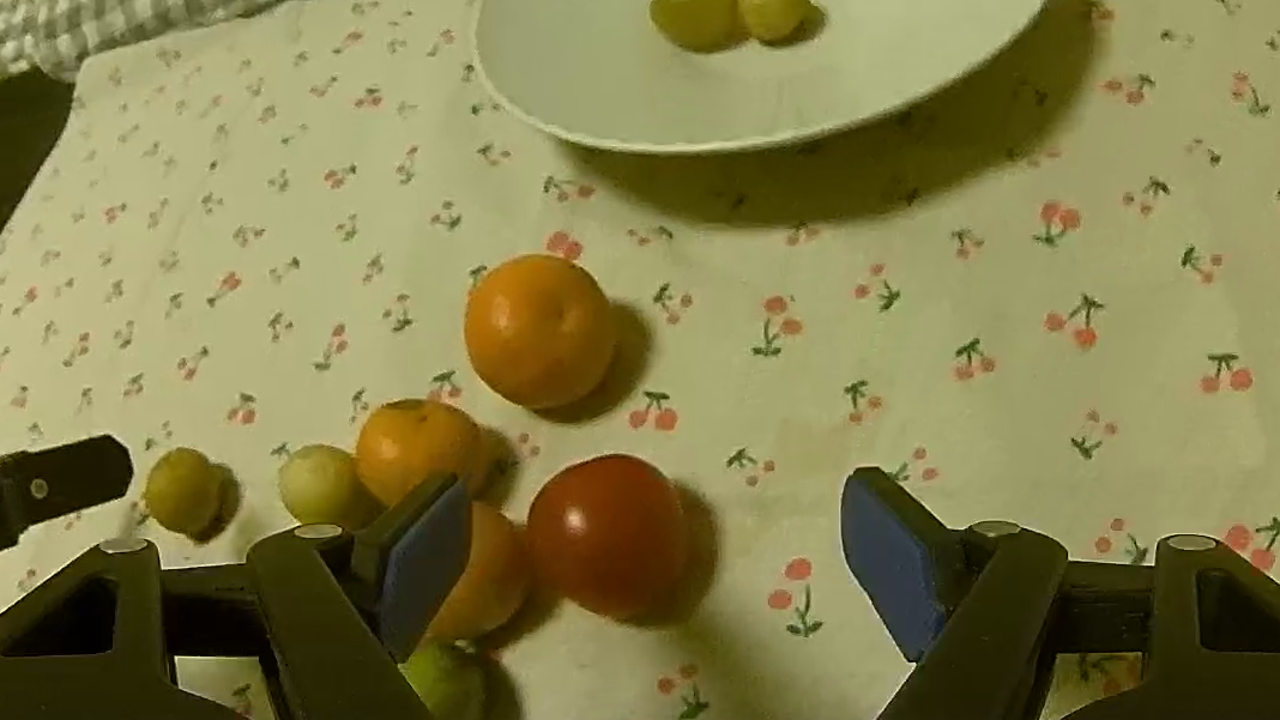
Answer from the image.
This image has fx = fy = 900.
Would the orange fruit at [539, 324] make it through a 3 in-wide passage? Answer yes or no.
Yes.
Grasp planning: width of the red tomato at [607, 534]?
1.5 in.
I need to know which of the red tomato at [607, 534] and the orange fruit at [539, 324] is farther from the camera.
The orange fruit.
